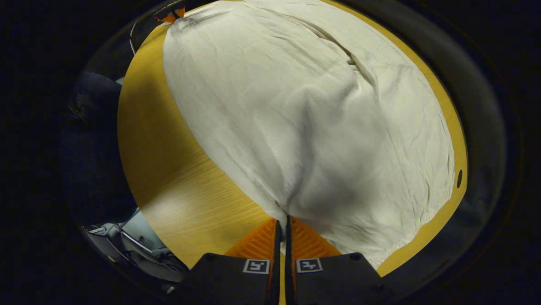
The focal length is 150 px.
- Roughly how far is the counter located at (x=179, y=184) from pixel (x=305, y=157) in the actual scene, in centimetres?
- 14.4 centimeters
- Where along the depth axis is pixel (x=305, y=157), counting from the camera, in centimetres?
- 13.3 centimeters
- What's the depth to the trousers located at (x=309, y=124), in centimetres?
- 13.2 centimeters
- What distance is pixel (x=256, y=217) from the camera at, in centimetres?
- 14.1 centimeters
